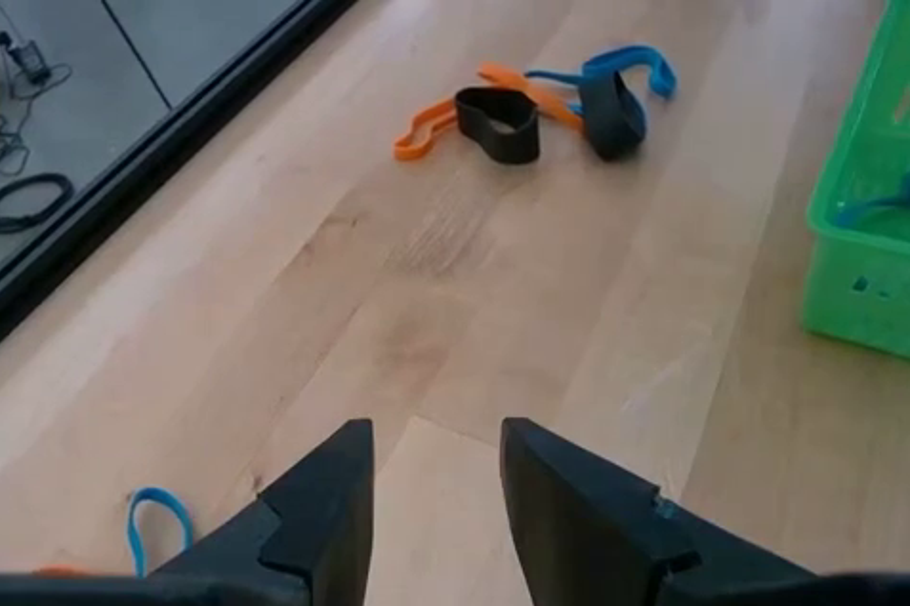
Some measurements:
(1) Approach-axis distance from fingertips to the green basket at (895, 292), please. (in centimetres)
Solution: 8.3 centimetres or so.
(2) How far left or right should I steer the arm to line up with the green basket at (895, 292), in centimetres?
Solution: Probably 14.4 centimetres right.
